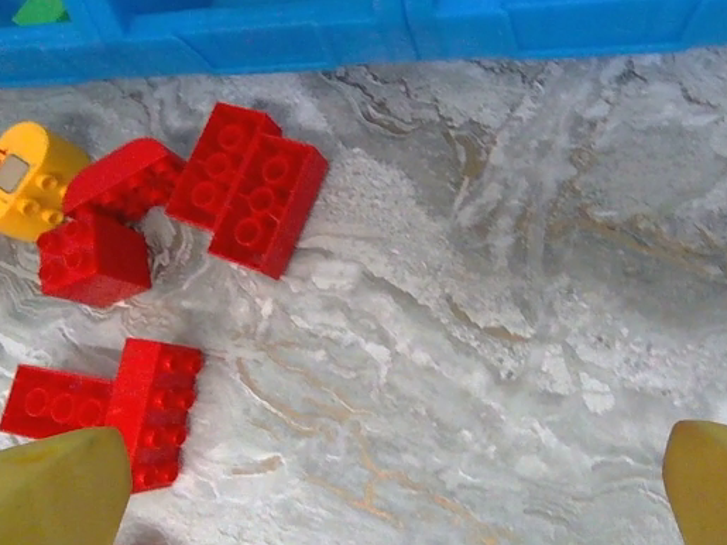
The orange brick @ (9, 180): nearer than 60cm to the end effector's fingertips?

Yes.

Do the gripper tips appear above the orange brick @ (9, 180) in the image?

No.

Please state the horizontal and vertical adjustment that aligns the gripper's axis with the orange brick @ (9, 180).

Left by 20.4cm, down by 2.2cm.

